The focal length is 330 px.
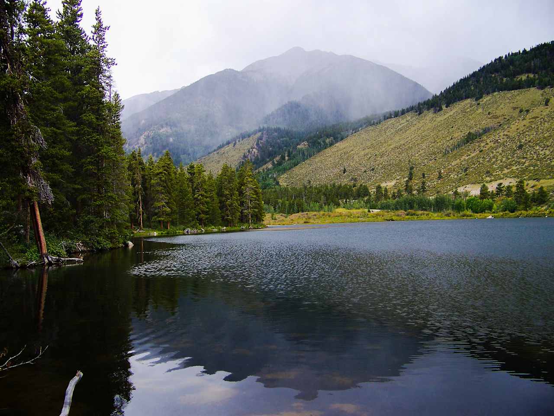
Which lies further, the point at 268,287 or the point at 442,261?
the point at 442,261

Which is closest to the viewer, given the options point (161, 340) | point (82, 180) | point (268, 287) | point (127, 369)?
point (127, 369)

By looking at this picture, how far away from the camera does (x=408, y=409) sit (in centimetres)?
775

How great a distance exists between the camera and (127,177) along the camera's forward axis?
59.8 m

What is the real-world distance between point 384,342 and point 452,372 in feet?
9.11

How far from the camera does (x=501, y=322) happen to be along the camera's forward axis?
46.1 feet

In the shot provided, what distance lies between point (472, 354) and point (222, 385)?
815 centimetres

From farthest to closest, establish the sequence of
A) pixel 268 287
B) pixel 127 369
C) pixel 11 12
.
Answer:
pixel 11 12 → pixel 268 287 → pixel 127 369

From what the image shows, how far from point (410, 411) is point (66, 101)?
149 feet

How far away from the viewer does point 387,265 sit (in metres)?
29.2

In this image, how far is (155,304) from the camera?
17.9 meters

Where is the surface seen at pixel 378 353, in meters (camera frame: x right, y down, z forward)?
(3.41, 4.90, 11.20)

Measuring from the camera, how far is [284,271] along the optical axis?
2761 centimetres

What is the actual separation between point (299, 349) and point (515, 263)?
81.4 ft

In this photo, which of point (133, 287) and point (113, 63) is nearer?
point (133, 287)

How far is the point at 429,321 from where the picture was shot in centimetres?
1452

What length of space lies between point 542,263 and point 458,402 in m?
25.5

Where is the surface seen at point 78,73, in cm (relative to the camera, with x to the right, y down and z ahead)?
(-2423, -1632, 4047)

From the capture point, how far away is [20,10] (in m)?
26.7

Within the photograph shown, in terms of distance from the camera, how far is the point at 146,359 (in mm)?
10984

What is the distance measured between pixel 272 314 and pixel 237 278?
981 centimetres

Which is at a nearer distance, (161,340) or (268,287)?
(161,340)

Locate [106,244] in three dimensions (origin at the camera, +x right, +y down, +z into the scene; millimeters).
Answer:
(-22234, 4762, 43250)
